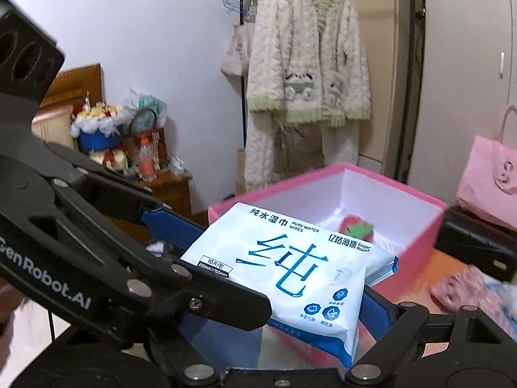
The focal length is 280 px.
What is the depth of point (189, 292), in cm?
9.2
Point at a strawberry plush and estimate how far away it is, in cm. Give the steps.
Pixel: (356, 228)
Edges: (342, 222), (373, 233)
Span in the image = sqrt((373 - 342)**2 + (233 - 222)**2) = 33 px
Real span ~ 5.5 cm
Distance = focal length * real span / span in the image = 280 * 5.5 / 33 = 46.7 cm
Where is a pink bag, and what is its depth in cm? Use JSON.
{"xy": [503, 183], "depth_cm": 73.1}
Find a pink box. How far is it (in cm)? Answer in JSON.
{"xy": [406, 217], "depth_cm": 44.3}
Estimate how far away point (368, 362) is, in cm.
6.0
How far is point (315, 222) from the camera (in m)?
0.51
